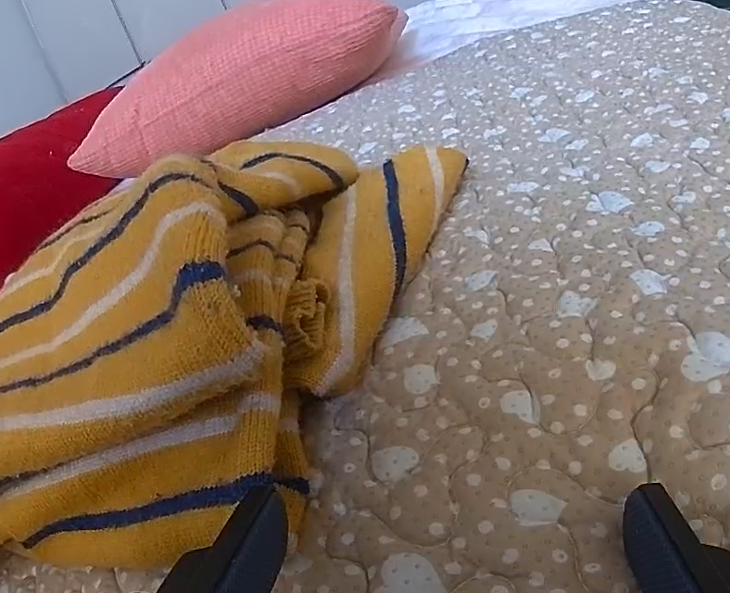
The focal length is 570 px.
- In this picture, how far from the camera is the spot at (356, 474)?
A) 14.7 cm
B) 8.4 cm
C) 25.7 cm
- A
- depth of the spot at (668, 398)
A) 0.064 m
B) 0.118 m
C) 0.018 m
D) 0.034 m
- B
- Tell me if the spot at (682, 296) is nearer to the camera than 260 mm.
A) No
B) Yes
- B
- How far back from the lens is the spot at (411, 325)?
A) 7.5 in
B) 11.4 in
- A
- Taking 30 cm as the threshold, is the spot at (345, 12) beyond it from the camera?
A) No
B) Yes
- B
